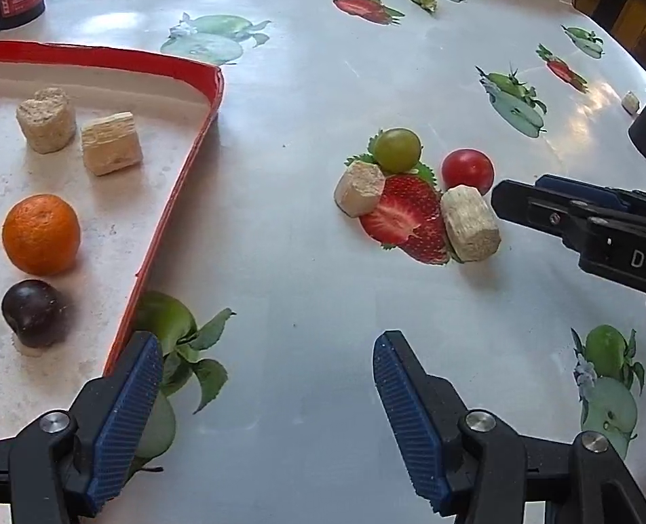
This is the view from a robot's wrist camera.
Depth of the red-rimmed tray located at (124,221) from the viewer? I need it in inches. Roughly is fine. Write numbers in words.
Seven inches
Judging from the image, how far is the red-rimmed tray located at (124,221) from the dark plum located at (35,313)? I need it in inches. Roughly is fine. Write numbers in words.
Three inches
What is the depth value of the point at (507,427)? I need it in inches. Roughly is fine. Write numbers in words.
Three inches
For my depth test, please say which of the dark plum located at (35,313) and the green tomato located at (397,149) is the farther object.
The green tomato
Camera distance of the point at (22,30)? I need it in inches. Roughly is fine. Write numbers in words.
Ten inches
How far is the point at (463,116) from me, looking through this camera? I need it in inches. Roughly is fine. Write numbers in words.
Twelve inches
